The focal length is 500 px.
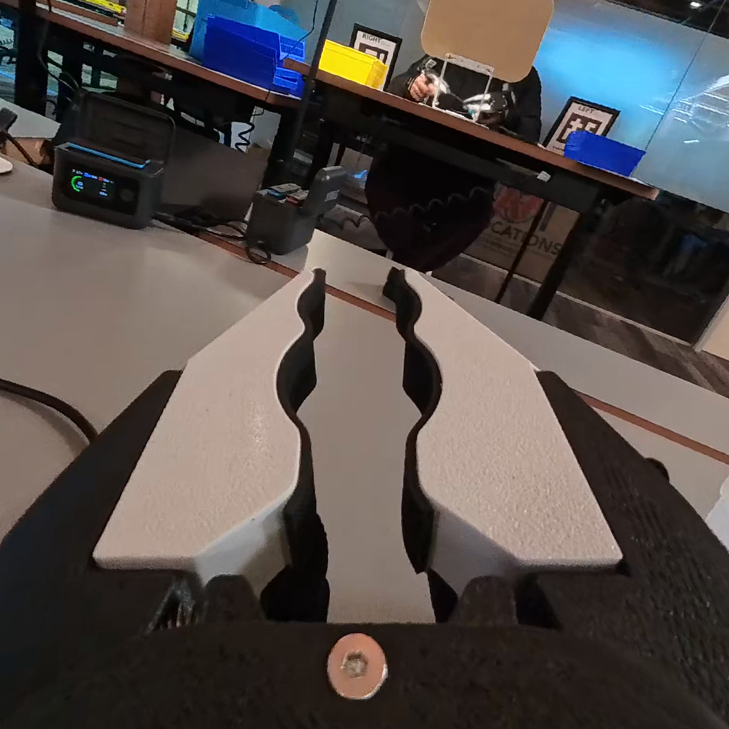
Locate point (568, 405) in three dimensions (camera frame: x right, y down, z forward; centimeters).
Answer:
(3.5, 0.6, 8.9)

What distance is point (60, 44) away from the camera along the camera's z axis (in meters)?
1.851

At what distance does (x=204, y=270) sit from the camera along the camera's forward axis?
388 millimetres

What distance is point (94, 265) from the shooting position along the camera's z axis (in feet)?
1.110

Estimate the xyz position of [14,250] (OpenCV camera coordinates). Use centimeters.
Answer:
(-22.9, -7.8, 31.9)

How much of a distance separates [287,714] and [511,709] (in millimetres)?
21

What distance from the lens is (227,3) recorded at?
179.2cm

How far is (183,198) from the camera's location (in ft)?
1.736

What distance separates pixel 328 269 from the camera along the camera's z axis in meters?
0.486

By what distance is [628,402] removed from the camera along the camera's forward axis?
44.9 cm

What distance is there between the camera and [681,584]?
0.211 ft

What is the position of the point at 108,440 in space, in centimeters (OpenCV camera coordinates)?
(-4.2, 1.1, 8.2)

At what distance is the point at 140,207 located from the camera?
399 millimetres
